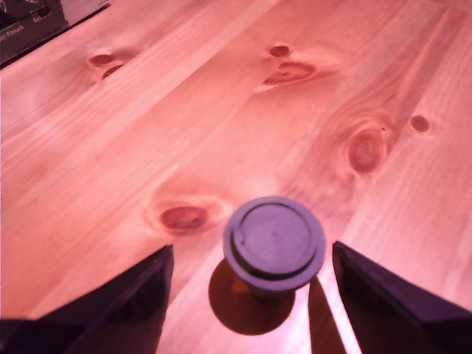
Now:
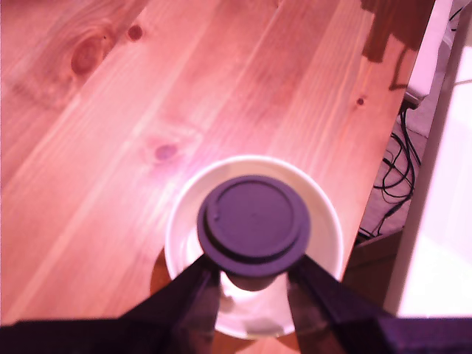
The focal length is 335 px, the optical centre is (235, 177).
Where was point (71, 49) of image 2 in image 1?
[345, 143]
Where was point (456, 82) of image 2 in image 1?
out of view
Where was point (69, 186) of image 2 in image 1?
hidden
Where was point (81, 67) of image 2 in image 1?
[362, 163]
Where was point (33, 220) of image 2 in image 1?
out of view
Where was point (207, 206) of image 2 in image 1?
moved
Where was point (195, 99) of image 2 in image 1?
out of view
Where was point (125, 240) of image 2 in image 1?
out of view
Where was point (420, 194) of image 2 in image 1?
out of view
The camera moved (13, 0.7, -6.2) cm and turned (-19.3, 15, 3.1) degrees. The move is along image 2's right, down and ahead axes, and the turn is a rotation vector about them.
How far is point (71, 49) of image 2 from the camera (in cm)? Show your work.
Same point in image 1: (345, 143)
Lens distortion: small
Without the rotation = (345, 143) rotated by (19.3, -15, -3.1) degrees = (254, 21)
Shift in x = 254 - 71 = 183 px
Pixels from centre = 254 - 235 = 19 px
Depth = (focal length * move right - pixels from centre * move ahead) / shift = (335 * 13 - 19 * (-6.2)) / 183 = (4355 - (-117.8)) / 183 = 4472.8 / 183 = 24.4 cm
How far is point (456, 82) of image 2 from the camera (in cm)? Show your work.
Same point in image 1: out of view, so can't triangulate
Depth by eye ~ 30.0 cm
